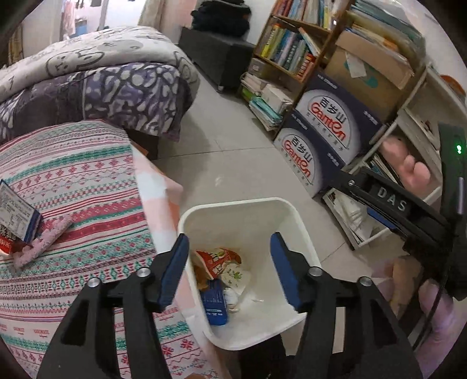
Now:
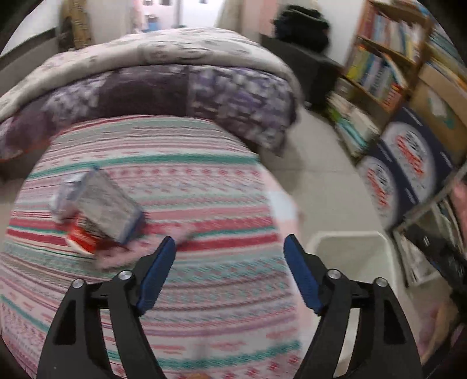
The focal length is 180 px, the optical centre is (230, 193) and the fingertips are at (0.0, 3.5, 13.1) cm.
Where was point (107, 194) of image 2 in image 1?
[11, 201]
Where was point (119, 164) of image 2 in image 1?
[25, 176]
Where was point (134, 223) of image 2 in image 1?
[36, 224]
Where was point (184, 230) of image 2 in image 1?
[65, 222]
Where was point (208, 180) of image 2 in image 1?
[87, 175]
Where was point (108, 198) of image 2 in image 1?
[12, 204]
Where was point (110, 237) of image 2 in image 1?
[18, 237]
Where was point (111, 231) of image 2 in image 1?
[18, 233]
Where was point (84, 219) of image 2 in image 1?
[0, 226]
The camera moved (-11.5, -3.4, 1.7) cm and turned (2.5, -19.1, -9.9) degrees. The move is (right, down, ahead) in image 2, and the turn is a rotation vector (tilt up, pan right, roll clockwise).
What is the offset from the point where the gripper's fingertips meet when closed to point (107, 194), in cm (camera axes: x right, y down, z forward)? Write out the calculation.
In image 1: (11, 201)
Lens distortion: too large to triangulate
Depth ≈ 18.4 cm
Right of the camera ≈ -15.0 cm
Down from the camera ≈ 0.1 cm
From the fingertips = (right, down, depth) - fingertips = (-15.0, 0.1, 18.4) - (0.0, 3.5, 13.1) = (-15.0, -3.4, 5.3) cm
Would closing now pinch that exact spot? no
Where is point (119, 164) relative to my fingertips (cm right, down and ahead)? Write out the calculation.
In image 1: (25, 176)
Lens distortion: too large to triangulate
Depth ≈ 27.4 cm
Right of the camera ≈ -19.6 cm
Down from the camera ≈ -5.0 cm
From the fingertips = (right, down, depth) - fingertips = (-19.6, -5.0, 27.4) - (0.0, 3.5, 13.1) = (-19.6, -8.5, 14.3) cm
Would closing now pinch that exact spot? no
